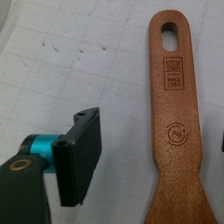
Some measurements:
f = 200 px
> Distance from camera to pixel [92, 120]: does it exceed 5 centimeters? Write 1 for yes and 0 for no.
1
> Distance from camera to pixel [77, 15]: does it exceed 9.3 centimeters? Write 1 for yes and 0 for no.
1
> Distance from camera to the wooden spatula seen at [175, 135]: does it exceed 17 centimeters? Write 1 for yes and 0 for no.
0
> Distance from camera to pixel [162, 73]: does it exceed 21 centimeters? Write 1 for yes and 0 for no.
0
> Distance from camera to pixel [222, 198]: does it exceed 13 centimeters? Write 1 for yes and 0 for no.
0
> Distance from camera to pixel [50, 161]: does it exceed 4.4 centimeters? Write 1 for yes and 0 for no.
1
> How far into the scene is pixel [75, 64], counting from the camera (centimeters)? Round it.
About 13 centimeters
